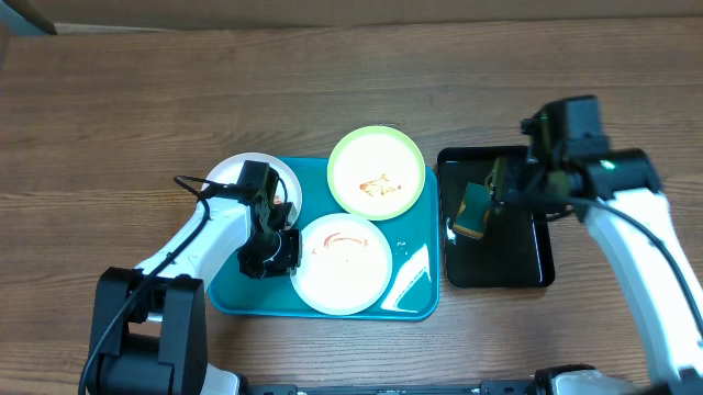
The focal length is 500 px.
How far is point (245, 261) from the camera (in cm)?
81.0
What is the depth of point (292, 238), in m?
0.805
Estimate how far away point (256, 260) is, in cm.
77.0
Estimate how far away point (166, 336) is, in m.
0.445
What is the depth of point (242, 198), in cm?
63.4
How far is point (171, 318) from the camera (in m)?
0.445
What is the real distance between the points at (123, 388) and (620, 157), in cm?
52.5
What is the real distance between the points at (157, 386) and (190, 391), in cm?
3.2
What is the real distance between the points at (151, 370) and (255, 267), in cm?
35.5
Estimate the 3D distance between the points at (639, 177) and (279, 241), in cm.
49.6
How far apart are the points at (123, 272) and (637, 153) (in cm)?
51.9
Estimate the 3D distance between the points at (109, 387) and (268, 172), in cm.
38.3
